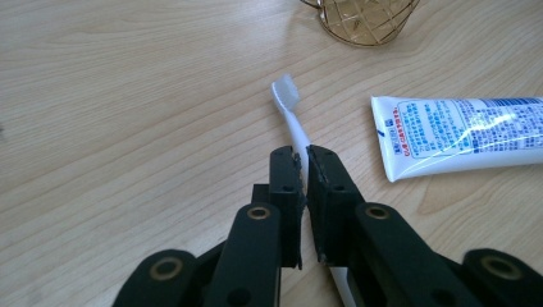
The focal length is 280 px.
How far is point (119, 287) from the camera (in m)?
0.131
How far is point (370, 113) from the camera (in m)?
0.190
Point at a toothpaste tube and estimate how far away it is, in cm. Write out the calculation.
Position in the image: (443, 136)
Edges: (457, 100), (457, 170)
Apparent span = 170 - 100 = 70 px
Real span ≈ 4.4 cm
Distance = focal length × real span / apparent span = 280 × 4.4 / 70 = 17.6 cm
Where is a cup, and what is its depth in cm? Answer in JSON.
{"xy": [364, 22], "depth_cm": 20.0}
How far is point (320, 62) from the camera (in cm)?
20.9
